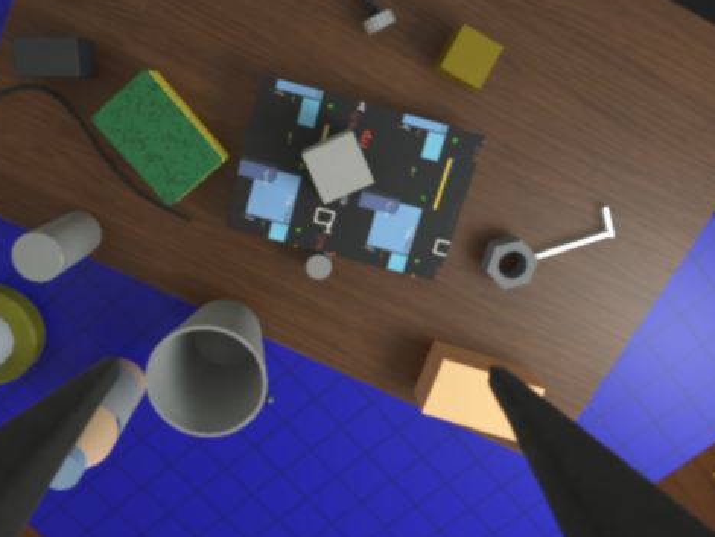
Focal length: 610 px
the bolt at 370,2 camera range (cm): 46.6
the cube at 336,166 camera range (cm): 44.4
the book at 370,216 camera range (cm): 49.6
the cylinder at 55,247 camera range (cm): 43.3
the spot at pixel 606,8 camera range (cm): 49.3
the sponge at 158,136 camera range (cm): 46.2
